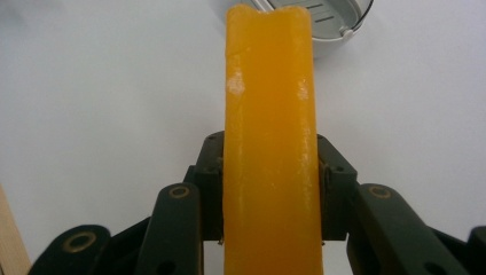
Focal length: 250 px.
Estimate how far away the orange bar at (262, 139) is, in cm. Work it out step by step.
Actual span ~ 3.0 cm
Endpoints: (224, 140), (315, 139)
Apparent span = sqrt((315 - 224)**2 + (140 - 139)**2) = 91 px
Distance from the camera = focal length * actual span / apparent span = 250 * 3.0 / 91 = 8.2 cm
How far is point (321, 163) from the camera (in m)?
0.081
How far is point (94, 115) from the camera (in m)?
0.220
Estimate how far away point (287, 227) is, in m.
0.075
